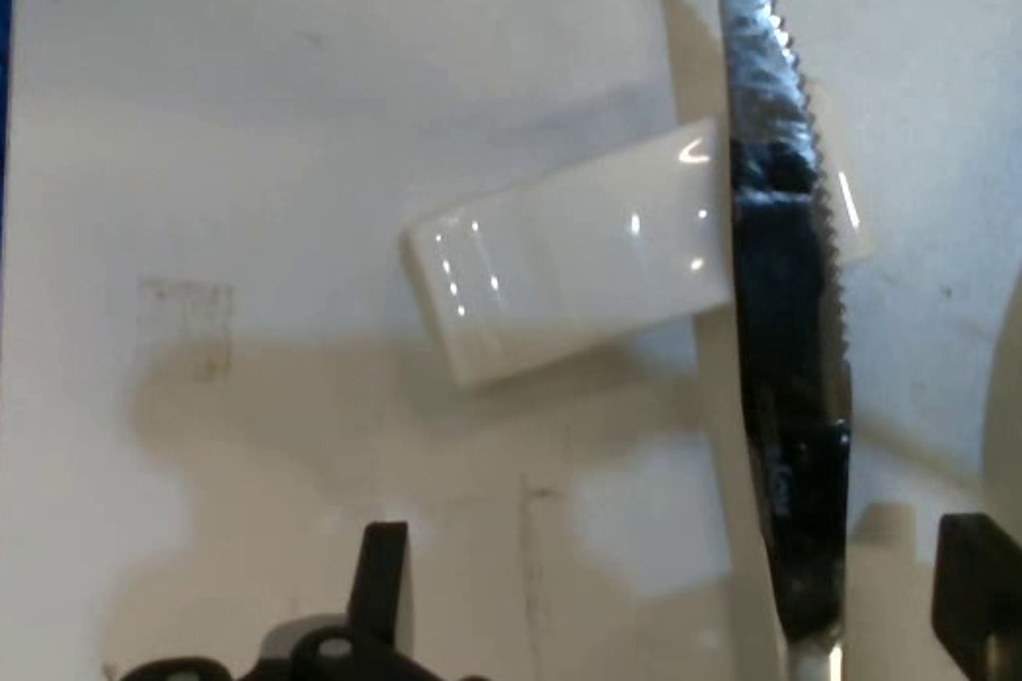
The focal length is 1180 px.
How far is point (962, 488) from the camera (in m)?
0.210
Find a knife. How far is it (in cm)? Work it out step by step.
Position in the image: (788, 293)
Edges: (737, 336), (844, 329)
Size in the image = √((844 - 737)² + (336 - 329)²) = 107 px
Actual size ≈ 1.8 cm
Distance from the camera = focal length · actual size / size in the image = 1180 · 1.8 / 107 = 19.9 cm
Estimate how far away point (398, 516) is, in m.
0.223
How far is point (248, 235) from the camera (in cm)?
22.4
